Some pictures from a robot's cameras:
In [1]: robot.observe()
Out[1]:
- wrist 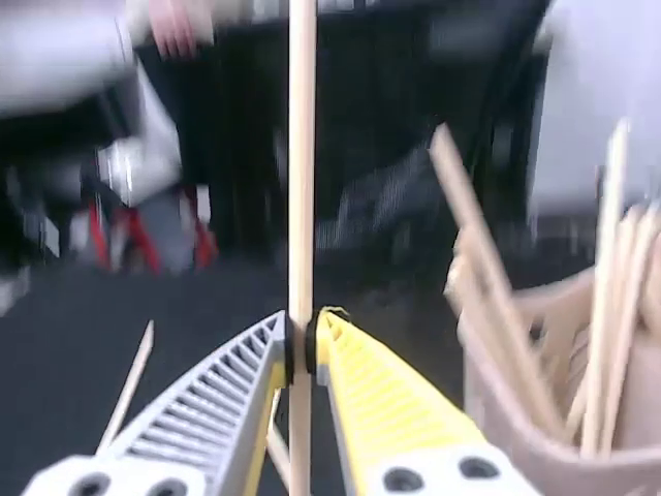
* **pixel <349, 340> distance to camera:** 11cm
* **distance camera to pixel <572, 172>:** 139cm
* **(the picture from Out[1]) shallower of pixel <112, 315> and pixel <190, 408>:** pixel <190, 408>
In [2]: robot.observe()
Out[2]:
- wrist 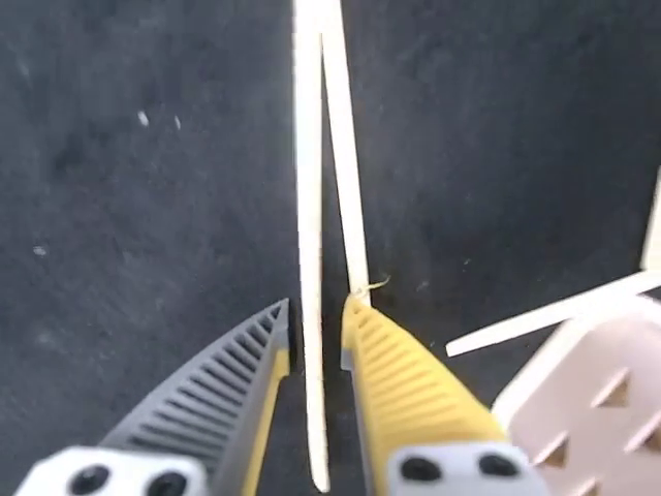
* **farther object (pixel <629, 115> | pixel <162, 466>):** pixel <629, 115>
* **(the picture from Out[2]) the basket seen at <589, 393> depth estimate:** 15cm
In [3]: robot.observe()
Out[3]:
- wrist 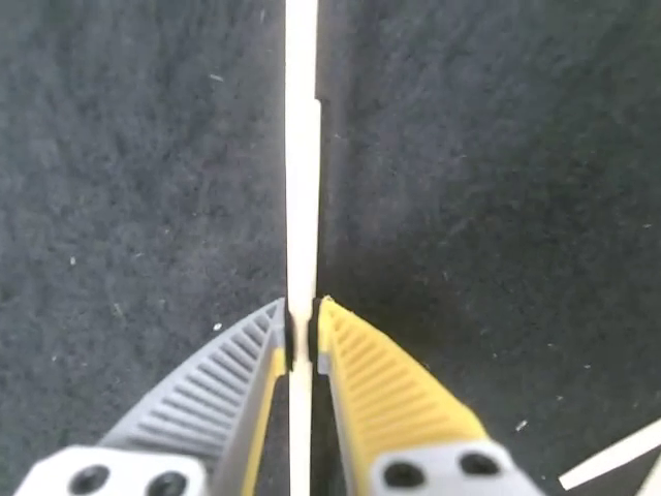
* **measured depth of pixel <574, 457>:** 16cm
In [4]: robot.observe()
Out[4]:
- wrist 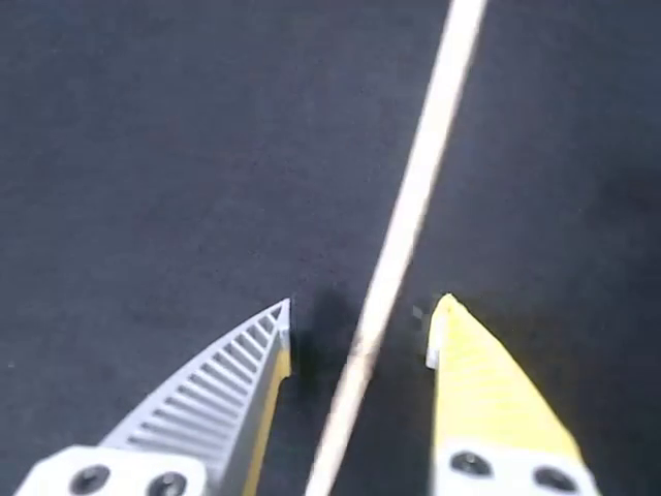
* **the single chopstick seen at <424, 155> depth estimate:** 14cm
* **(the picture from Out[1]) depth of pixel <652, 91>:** 114cm
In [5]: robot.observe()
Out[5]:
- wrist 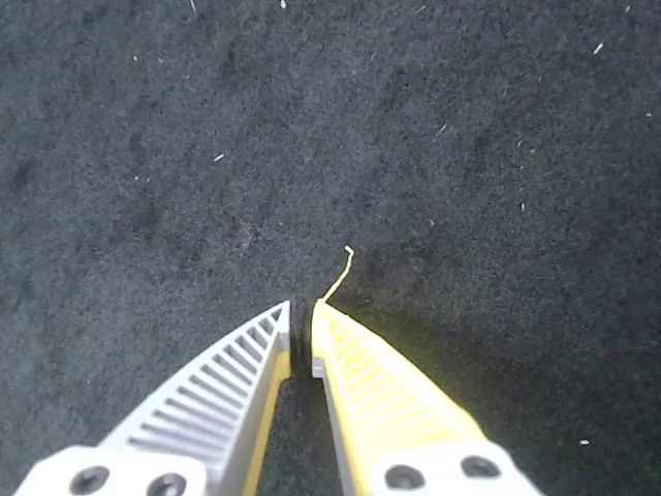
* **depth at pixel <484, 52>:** 14cm
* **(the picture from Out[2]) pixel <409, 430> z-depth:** 8cm
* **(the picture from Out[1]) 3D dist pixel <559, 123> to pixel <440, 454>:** 148cm
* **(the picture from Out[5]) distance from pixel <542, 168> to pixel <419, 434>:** 9cm
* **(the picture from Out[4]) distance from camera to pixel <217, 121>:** 15cm
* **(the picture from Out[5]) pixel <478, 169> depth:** 14cm
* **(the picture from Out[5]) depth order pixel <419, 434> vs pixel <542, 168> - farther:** pixel <542, 168>
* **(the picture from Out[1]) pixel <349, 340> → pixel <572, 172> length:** 149cm
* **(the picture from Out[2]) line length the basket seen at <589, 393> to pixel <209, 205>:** 13cm
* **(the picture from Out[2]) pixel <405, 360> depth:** 10cm
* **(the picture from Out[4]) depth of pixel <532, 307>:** 14cm
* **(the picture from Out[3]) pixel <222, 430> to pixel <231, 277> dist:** 6cm
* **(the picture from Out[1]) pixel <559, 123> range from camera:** 135cm
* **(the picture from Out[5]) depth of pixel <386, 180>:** 14cm
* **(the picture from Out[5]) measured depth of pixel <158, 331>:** 15cm
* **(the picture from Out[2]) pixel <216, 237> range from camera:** 14cm
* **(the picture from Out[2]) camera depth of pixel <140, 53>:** 12cm
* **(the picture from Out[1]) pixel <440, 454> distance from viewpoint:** 8cm
